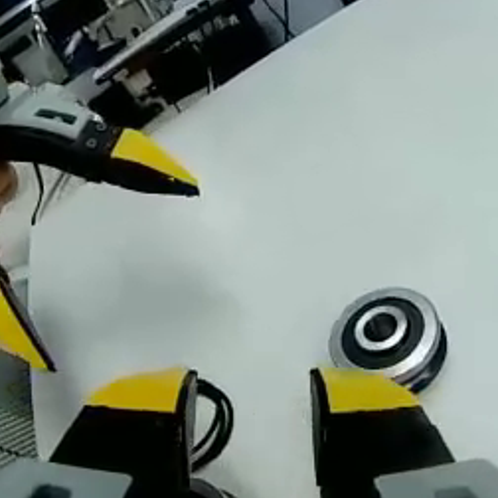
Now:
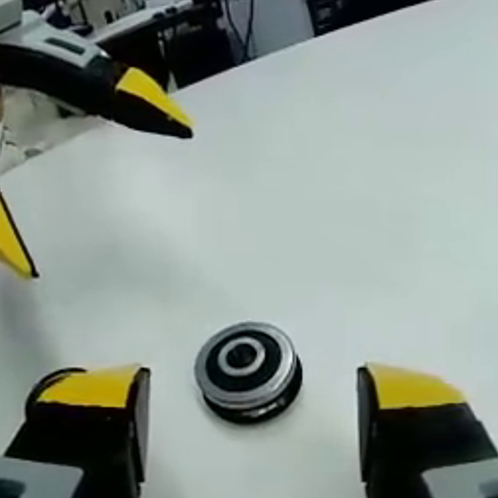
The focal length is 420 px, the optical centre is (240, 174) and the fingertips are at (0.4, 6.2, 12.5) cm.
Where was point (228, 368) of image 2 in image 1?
[366, 343]
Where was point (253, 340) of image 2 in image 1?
[392, 308]
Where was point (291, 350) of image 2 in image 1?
[434, 317]
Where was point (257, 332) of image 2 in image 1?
[395, 299]
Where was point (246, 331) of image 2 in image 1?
[381, 298]
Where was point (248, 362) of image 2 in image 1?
[388, 334]
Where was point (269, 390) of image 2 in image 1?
[414, 363]
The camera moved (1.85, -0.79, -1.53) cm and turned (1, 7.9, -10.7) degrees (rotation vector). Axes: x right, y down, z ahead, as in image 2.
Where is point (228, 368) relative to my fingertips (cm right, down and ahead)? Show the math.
In image 1: (366, 343)
Lens distortion: too large to triangulate
Estimated depth ≈ 15.3 cm
Right of the camera ≈ -0.5 cm
Down from the camera ≈ 7.6 cm
From the fingertips = (right, down, depth) - fingertips = (-0.5, 7.6, 15.3) - (0.4, 6.2, 12.5) = (-0.9, 1.4, 2.8) cm
If I closed now, would that point be between the fingertips? no
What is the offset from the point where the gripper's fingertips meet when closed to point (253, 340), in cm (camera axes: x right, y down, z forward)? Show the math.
In image 1: (392, 308)
Lens distortion: too large to triangulate
Estimated depth ≈ 16.2 cm
Right of the camera ≈ 0.5 cm
Down from the camera ≈ 6.8 cm
From the fingertips = (right, down, depth) - fingertips = (0.5, 6.8, 16.2) - (0.4, 6.2, 12.5) = (0.1, 0.6, 3.7) cm
If I closed now, would that point be between the fingertips? no
